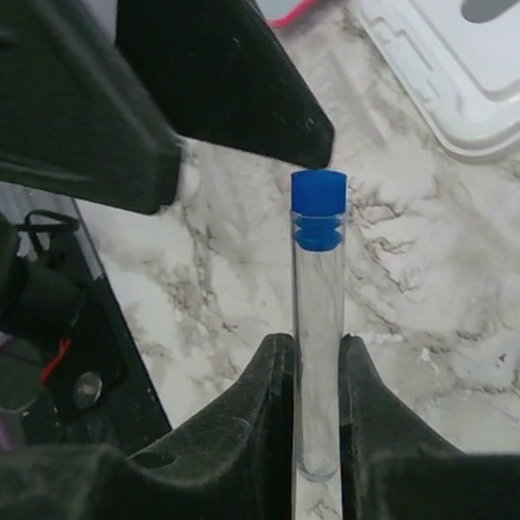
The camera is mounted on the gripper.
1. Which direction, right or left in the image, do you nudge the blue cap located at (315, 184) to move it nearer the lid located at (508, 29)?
right
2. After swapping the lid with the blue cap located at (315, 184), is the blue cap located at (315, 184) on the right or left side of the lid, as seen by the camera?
right
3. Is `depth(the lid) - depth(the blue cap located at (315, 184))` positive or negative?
positive
